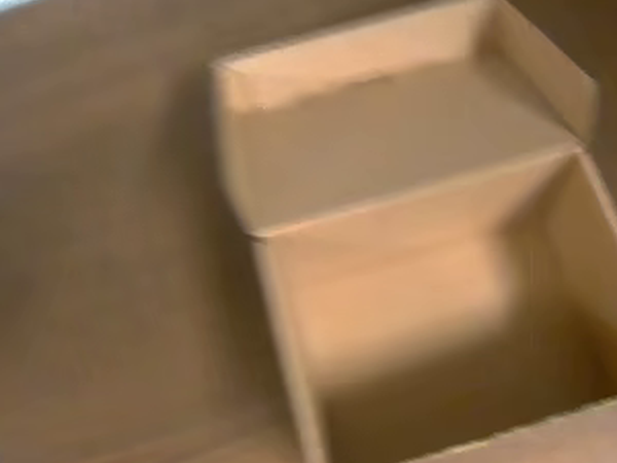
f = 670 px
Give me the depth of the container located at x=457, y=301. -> around 18 inches
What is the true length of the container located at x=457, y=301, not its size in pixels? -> around 11 inches
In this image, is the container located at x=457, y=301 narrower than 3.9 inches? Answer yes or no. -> no
